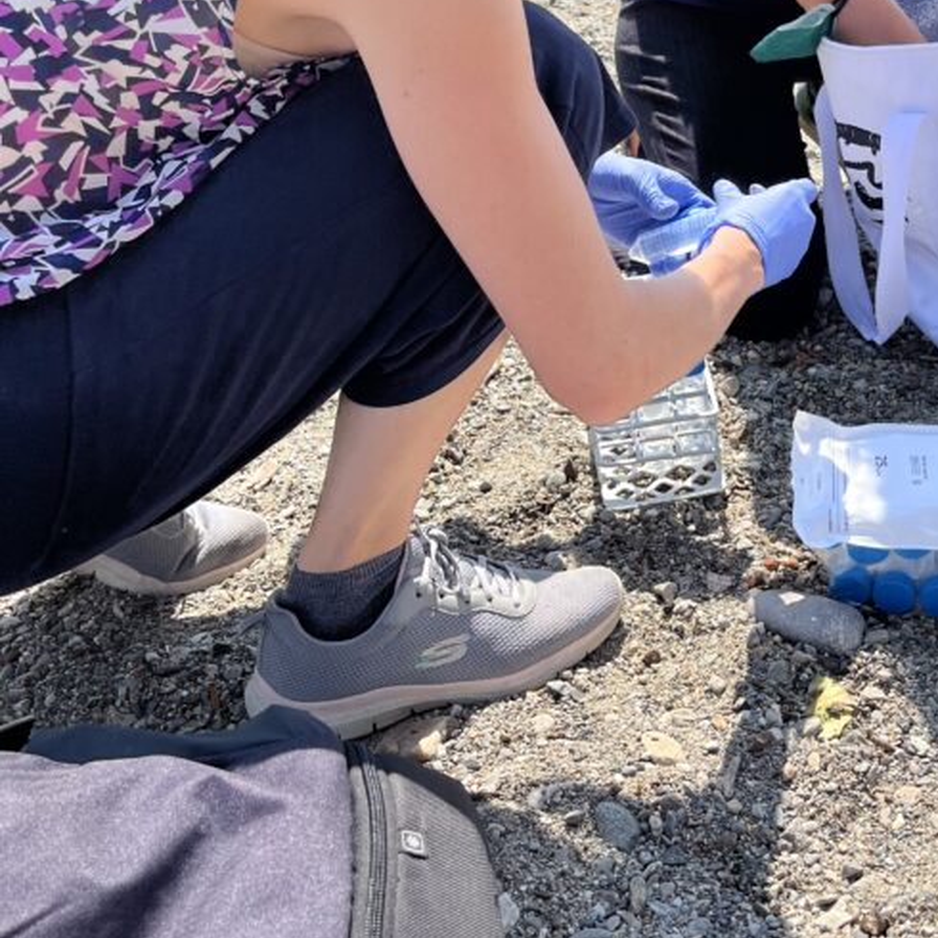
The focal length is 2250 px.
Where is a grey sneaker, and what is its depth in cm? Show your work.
Pixel: (437, 640)
Edges: (245, 686), (623, 592)
Span in the image = √((623 − 245)² + (686 − 592)²) = 390 px
Physical span ≈ 28.1 cm
Distance from the camera = focal length × physical span ÷ span in the image = 2250 × 28.1 ÷ 390 = 162.1 cm
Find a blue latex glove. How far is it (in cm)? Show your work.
Pixel: (638, 196)
Edges: (586, 190), (713, 201)
Span in the image = √((713 − 586)² + (201 − 190)²) = 127 px
Physical span ≈ 9.9 cm
Distance from the camera = focal length × physical span ÷ span in the image = 2250 × 9.9 ÷ 127 = 175.4 cm
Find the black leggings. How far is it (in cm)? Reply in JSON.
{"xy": [759, 106], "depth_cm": 216.3}
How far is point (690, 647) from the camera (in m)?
1.69
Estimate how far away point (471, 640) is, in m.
1.63
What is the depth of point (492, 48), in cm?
135.8
